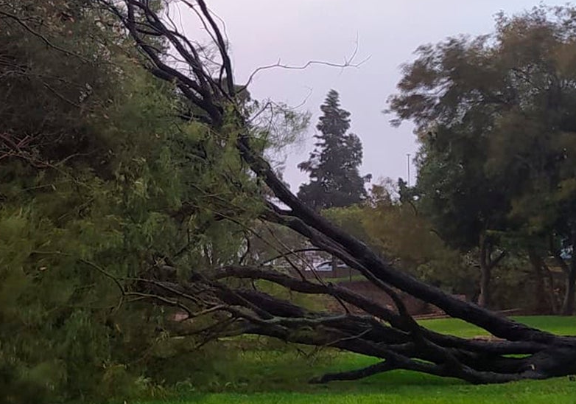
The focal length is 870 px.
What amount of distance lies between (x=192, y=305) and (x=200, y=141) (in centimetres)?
183

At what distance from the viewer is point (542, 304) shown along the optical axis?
106 feet

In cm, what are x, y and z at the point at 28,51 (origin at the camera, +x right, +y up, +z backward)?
(-254, 147, -838)

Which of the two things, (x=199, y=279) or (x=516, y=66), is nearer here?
(x=199, y=279)

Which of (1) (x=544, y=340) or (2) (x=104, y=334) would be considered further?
(1) (x=544, y=340)

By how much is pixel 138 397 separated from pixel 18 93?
10.7 feet

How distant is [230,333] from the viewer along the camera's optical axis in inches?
379

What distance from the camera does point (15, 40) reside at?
328 inches

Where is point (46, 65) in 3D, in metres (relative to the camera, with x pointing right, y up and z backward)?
(-2.39, 1.35, -8.49)

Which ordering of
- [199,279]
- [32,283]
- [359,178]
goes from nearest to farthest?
[32,283] → [199,279] → [359,178]

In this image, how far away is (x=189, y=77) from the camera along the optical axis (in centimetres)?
1109

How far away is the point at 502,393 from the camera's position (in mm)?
9280

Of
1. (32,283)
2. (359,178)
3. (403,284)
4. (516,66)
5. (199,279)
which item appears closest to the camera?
(32,283)

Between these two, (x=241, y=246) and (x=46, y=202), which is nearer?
(x=46, y=202)

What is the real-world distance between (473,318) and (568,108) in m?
15.5

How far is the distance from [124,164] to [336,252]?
3.67 metres

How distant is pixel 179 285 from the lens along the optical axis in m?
9.39

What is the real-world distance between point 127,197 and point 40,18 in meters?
1.91

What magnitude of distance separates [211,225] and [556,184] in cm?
1896

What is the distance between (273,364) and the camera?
36.4 feet

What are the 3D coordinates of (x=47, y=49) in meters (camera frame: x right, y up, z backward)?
(-2.36, 1.50, -8.40)

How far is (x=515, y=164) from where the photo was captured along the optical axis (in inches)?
1042

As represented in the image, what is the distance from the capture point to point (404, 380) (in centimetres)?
1148
